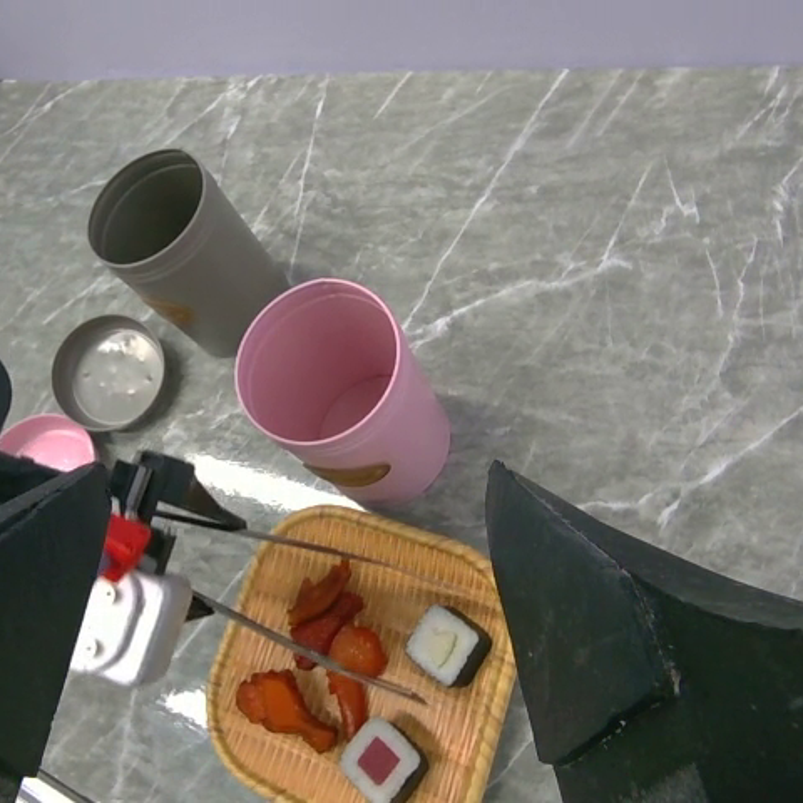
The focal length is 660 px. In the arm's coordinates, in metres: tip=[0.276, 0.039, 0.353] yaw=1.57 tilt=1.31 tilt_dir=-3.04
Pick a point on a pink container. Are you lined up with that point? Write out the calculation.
Pink container: at (332, 383)
Spot straight below the gripper: (491, 618)
Gap right in the image ≈ -0.100 m
Gap up in the image ≈ 0.175 m
Image right, in the arm's axes = (cos(yaw), sin(yaw)) = (cos(1.57), sin(1.57)) = (0.001, 1.000)
Image up, in the arm's axes = (-sin(yaw), cos(yaw)) = (-1.000, 0.001)
Move = gap right × image right + gap up × image up = -0.100 × (0.001, 1.000) + 0.175 × (-1.000, 0.001) = (-0.175, -0.100) m
Goal = tip + move = (0.276, 0.039) + (-0.175, -0.100) = (0.101, -0.061) m
Length of the move = √((-0.175)² + (-0.100)²) = 0.202 m
Lined up (within 0.02 m)? 0.202 ≥ 0.02, so no
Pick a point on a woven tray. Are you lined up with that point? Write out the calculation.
Woven tray: at (455, 728)
Spot straight below the gripper: (491, 618)
Gap right in the image ≈ -0.027 m
Gap up in the image ≈ -0.067 m
Image right, in the arm's axes = (cos(yaw), sin(yaw)) = (cos(1.57), sin(1.57)) = (0.001, 1.000)
Image up, in the arm's axes = (-sin(yaw), cos(yaw)) = (-1.000, 0.001)
Move = gap right × image right + gap up × image up = -0.027 × (0.001, 1.000) + (-0.067) × (-1.000, 0.001) = (0.067, -0.027) m
Goal = tip + move = (0.276, 0.039) + (0.067, -0.027) = (0.343, 0.012) m
Length of the move = √(0.067² + (-0.027)²) = 0.072 m
Lined up (within 0.02 m)? 0.072 ≥ 0.02, so no
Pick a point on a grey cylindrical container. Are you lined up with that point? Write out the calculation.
Grey cylindrical container: at (161, 255)
Spot straight below the gripper: (491, 618)
Gap right in the image ≈ -0.184 m
Gap up in the image ≈ 0.235 m
Image right, in the arm's axes = (cos(yaw), sin(yaw)) = (cos(1.57), sin(1.57)) = (0.001, 1.000)
Image up, in the arm's axes = (-sin(yaw), cos(yaw)) = (-1.000, 0.001)
Move = gap right × image right + gap up × image up = -0.184 × (0.001, 1.000) + 0.235 × (-1.000, 0.001) = (-0.235, -0.184) m
Goal = tip + move = (0.276, 0.039) + (-0.235, -0.184) = (0.041, -0.145) m
Length of the move = √((-0.235)² + (-0.184)²) = 0.298 m
Lined up (within 0.02 m)? 0.298 ≥ 0.02, so no
